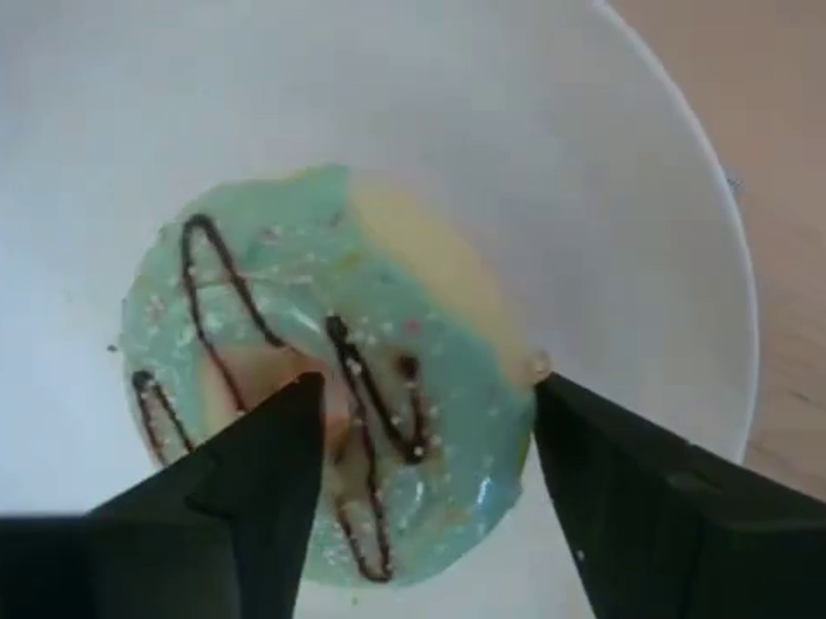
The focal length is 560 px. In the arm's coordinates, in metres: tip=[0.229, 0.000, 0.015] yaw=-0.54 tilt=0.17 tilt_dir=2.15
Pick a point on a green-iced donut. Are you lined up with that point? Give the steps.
Green-iced donut: at (329, 413)
Where the gripper would land: (441, 404)
Offset right in the picture ≈ -0.020 m
Offset up in the picture ≈ 0.003 m
Picture right, in the arm's axes = (cos(yaw), sin(yaw)) = (cos(-0.54), sin(-0.54)) = (0.858, -0.514)
Picture up, in the arm's axes = (-sin(yaw), cos(yaw)) = (0.514, 0.858)
Move = offset right × picture right + offset up × picture up = -0.020 × (0.858, -0.514) + 0.003 × (0.514, 0.858) = (-0.016, 0.013) m
New position = tip + move = (0.229, 0.000) + (-0.016, 0.013) = (0.213, 0.013) m
Length of the move = √((-0.016)² + 0.013²) = 0.021 m
Lined up (within 0.02 m)? 0.021 ≥ 0.02, so no
